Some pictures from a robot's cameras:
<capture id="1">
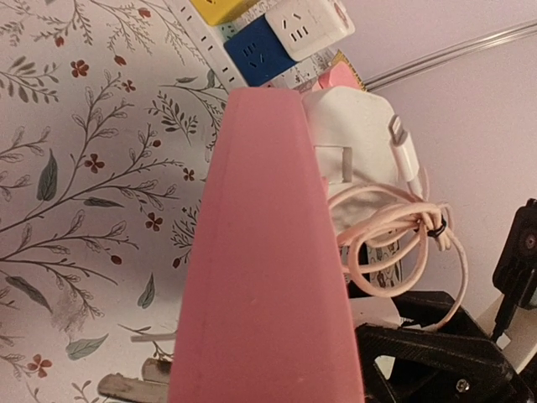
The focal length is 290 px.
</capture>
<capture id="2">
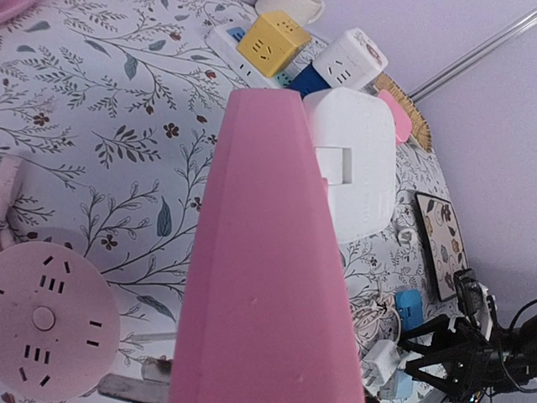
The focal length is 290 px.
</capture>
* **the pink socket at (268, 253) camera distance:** 5.5 cm
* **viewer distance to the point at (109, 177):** 21.3 cm
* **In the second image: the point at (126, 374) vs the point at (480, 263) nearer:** the point at (126, 374)
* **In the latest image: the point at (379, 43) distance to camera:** 60.3 cm
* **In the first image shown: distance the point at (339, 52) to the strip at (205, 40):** 41.8 cm
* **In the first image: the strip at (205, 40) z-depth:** 26.5 cm
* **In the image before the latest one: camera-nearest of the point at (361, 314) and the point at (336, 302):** the point at (336, 302)
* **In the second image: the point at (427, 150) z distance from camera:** 57.1 cm
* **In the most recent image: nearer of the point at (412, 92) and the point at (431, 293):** the point at (431, 293)
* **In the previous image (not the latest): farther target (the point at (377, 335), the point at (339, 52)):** the point at (339, 52)
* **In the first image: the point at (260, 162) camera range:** 7.8 cm
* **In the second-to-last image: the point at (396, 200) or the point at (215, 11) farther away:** the point at (215, 11)
